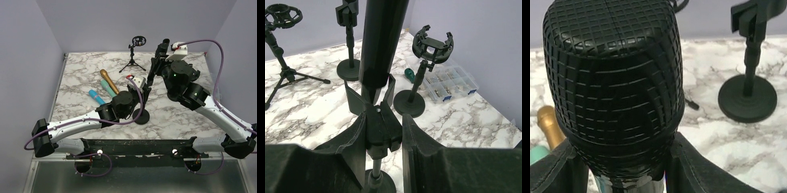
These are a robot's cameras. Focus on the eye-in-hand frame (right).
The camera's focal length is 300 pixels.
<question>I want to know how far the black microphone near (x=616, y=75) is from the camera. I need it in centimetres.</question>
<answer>8.1 cm</answer>
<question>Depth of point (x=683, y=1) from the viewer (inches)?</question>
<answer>20.7 in</answer>
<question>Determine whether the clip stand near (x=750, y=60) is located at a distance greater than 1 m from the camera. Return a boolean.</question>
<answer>false</answer>
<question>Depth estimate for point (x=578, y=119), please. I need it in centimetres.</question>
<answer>9.2 cm</answer>
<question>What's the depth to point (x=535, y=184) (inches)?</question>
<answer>3.2 in</answer>
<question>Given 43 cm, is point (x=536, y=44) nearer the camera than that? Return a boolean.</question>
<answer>false</answer>
